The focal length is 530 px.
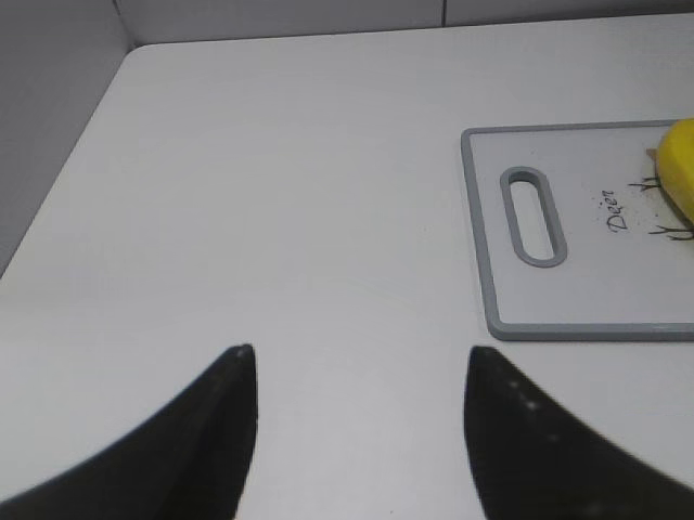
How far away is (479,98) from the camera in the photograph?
0.55 m

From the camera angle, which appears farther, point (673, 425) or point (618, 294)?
point (618, 294)

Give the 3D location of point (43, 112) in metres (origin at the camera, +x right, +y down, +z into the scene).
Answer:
(-0.289, -0.125, 0.507)

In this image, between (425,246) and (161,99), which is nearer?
(425,246)

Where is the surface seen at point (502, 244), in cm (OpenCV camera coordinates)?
(12.0, 0.0, 41.8)

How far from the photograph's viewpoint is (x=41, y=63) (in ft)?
1.66

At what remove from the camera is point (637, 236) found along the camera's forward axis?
0.41 m

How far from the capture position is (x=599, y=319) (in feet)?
1.21

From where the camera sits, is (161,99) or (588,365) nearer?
(588,365)

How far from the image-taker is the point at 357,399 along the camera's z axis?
0.35m

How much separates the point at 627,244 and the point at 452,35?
34.9cm

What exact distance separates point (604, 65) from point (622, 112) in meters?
0.08

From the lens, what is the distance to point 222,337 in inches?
15.34

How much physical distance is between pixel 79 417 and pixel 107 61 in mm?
434

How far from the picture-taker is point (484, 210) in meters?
0.44

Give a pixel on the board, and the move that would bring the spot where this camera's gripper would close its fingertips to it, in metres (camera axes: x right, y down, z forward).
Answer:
[480,237], offset (0.102, -0.038, 0.305)

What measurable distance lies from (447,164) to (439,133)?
45mm

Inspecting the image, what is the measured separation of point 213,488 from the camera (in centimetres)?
9.0
